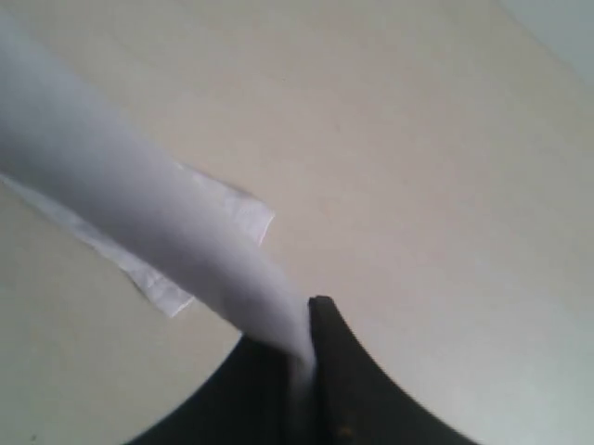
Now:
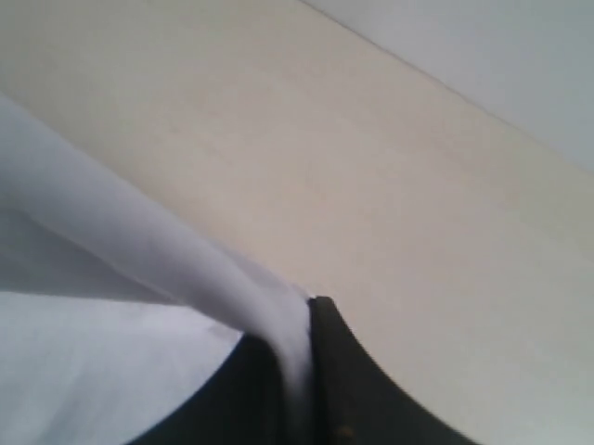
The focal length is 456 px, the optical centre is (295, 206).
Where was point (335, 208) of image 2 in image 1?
[357, 42]
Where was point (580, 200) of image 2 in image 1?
[542, 75]
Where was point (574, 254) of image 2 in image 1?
[528, 114]
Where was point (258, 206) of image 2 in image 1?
[298, 27]
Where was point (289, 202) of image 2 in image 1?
[322, 29]
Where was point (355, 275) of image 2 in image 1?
[363, 96]
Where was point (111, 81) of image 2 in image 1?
out of view
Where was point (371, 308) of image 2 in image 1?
[372, 122]
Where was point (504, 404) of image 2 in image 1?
[454, 208]
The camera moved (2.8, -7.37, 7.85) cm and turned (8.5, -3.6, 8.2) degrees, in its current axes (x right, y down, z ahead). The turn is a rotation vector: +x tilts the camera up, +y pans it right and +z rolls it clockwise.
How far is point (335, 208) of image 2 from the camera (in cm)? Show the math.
Match in image 1: (357, 42)
Lens distortion: small
With the camera's turn undone = (357, 42) rotated by (-8.5, 3.6, -8.2) degrees = (365, 105)
Disparity in y = 105 - 208 = -103 px
Pixels from centre = 105 - 206 = -101 px
Depth = (focal length * move down - pixels from centre * move ahead) / disparity = (456 * (-7.37) - (-101) * 7.85) / (-103) = (-3360.72 - (-792.85)) / (-103) = -2567.87 / (-103) = 24.9 cm
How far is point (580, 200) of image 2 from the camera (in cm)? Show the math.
Match in image 1: (542, 75)
Lens distortion: small
With the camera's turn undone = (542, 75) rotated by (-8.5, 3.6, -8.2) degrees = (554, 107)
Disparity in y = 107 - 200 = -93 px
Pixels from centre = 107 - 206 = -99 px
Depth = (focal length * move down - pixels from centre * move ahead) / disparity = (456 * (-7.37) - (-99) * 7.85) / (-93) = (-3360.72 - (-777.15)) / (-93) = -2583.57 / (-93) = 27.8 cm
